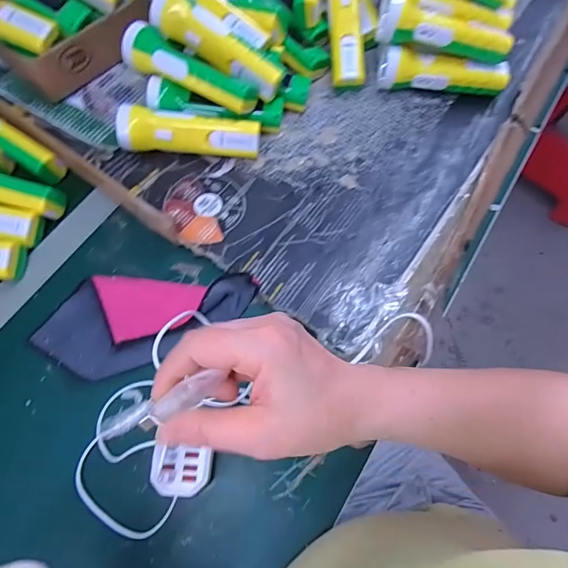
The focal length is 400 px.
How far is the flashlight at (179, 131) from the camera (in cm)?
49.3
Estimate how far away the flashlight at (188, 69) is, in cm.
48.3
